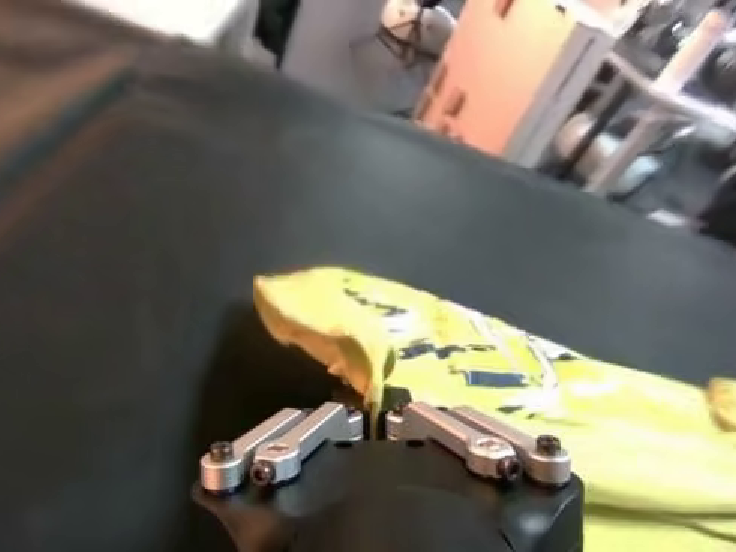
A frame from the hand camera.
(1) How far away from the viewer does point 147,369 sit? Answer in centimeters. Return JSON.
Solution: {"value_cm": 23.5}
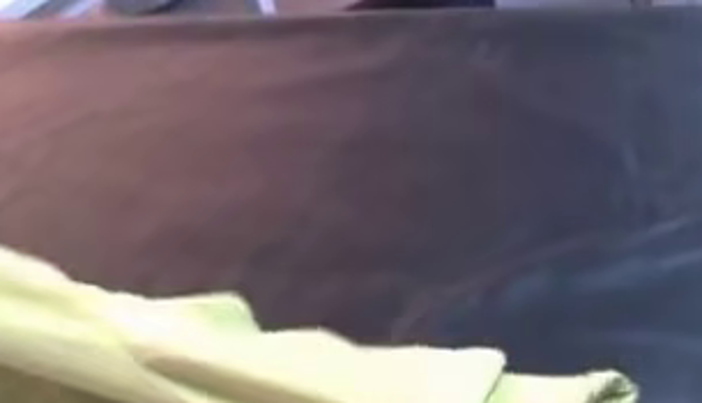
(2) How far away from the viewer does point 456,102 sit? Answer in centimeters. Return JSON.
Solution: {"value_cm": 50.5}
